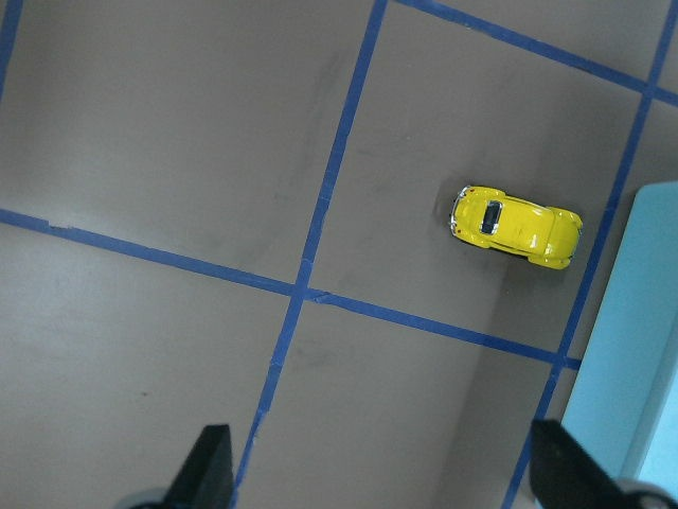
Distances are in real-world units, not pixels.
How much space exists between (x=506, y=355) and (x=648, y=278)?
0.413 ft

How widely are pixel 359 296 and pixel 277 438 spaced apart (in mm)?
137

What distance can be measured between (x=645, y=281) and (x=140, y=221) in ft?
1.28

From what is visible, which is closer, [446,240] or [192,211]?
[192,211]

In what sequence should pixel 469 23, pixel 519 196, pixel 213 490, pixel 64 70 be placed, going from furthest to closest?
pixel 519 196 > pixel 469 23 > pixel 64 70 > pixel 213 490

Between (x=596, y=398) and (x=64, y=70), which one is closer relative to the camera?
(x=64, y=70)

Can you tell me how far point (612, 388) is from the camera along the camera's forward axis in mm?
386

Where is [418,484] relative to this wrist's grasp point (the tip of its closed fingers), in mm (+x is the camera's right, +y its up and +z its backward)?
(57, -144, -273)

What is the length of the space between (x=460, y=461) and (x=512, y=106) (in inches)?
12.05

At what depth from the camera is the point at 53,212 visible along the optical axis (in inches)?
14.22

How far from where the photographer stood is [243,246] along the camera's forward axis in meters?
0.38

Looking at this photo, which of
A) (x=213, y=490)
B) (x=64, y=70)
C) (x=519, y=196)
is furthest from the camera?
(x=519, y=196)

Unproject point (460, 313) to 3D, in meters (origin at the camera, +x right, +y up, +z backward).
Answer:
(0.100, -0.049, -0.416)

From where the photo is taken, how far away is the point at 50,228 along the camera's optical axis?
1.190ft

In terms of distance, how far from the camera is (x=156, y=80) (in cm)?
35.8

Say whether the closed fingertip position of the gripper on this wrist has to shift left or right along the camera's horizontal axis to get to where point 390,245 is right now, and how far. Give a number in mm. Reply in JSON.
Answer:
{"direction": "right", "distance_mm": 28}

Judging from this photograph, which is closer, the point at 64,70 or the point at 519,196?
the point at 64,70

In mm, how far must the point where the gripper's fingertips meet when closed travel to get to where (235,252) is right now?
249

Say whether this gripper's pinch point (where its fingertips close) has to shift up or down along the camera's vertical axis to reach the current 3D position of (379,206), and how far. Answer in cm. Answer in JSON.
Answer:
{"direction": "up", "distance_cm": 9.6}

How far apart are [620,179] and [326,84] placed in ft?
0.85

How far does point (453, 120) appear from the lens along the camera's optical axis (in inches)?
15.42

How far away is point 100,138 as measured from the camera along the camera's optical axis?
0.36 meters

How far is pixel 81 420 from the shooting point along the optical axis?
38.5 cm

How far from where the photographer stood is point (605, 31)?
39.7cm

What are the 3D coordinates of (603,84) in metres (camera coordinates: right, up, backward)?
(0.215, 0.140, -0.404)

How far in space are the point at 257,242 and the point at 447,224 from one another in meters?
0.15

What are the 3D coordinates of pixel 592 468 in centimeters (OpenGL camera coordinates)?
(5.9, -5.0, -11.5)
